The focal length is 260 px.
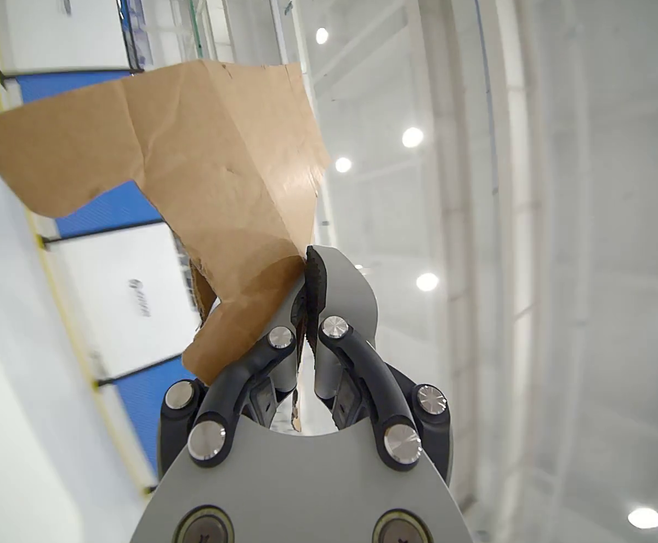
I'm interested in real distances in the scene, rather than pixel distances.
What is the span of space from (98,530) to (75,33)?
3792 millimetres

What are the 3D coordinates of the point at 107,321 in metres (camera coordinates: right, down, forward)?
(-2.010, 0.455, 2.291)

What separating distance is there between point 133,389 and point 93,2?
3.480 m

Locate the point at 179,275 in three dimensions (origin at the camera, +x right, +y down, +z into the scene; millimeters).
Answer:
(-1451, 31, 2471)

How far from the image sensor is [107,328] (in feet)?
7.539

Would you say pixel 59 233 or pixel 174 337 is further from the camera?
pixel 174 337

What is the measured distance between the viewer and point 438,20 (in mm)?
2361

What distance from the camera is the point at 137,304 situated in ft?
7.793

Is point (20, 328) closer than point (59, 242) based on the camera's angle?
Yes

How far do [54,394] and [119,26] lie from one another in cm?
296.3

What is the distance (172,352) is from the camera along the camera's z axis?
2610mm

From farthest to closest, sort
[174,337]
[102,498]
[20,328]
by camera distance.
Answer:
[174,337]
[102,498]
[20,328]

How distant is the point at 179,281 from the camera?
8.146ft

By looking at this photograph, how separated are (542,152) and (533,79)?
25.74 inches

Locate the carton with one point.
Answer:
[199,159]

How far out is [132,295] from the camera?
2346 millimetres

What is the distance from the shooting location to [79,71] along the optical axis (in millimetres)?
1867

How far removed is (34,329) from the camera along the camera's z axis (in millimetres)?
1641
